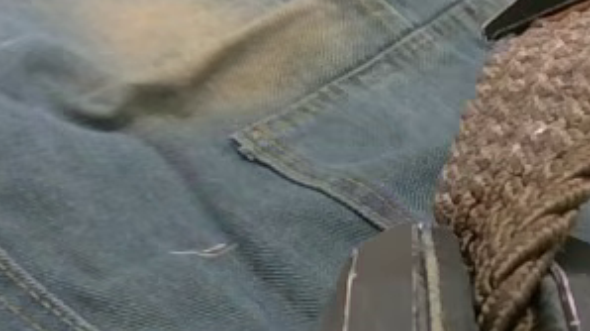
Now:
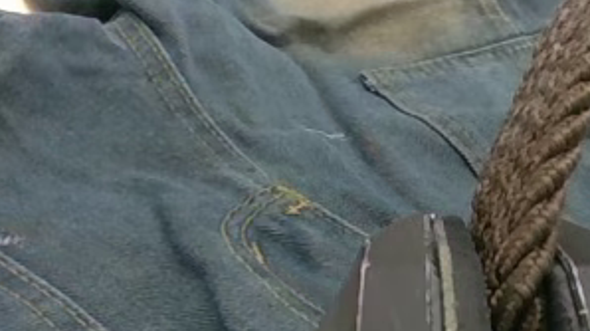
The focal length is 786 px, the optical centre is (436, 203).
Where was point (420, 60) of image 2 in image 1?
[302, 97]
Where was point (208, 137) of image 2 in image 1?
[40, 315]
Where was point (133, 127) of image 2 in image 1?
out of view
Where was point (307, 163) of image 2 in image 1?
[182, 312]
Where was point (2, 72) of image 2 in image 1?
out of view
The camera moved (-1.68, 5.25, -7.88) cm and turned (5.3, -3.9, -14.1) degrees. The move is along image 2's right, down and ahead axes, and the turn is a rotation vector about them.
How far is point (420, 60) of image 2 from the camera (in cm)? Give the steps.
In image 1: (302, 97)
Lens distortion: small
Corrected for the turn = (302, 97) rotated by (-5.3, 3.9, 14.1) degrees = (377, 148)
Disparity in y = 148 − 60 = 88 px
Pixels from centre = 148 − 203 = -55 px
Depth = (focal length × move down − pixels from centre × move ahead) ÷ disparity = (786 × 5.25 − (-55) × (-7.88)) ÷ 88 = (4126.5 − 433.4) ÷ 88 = 3693.1 ÷ 88 = 42.0 cm
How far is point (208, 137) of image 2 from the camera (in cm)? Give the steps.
In image 1: (40, 315)
Lens distortion: small
Corrected for the turn = (40, 315) rotated by (-5.3, 3.9, 14.1) degrees = (77, 293)
Disparity in y = 293 − 137 = 156 px
Pixels from centre = 293 − 203 = 90 px
Depth = (focal length × move down − pixels from centre × move ahead) ÷ disparity = (786 × 5.25 − 90 × (-7.88)) ÷ 156 = (4126.5 − (-709.2)) ÷ 156 = 4835.7 ÷ 156 = 31.0 cm
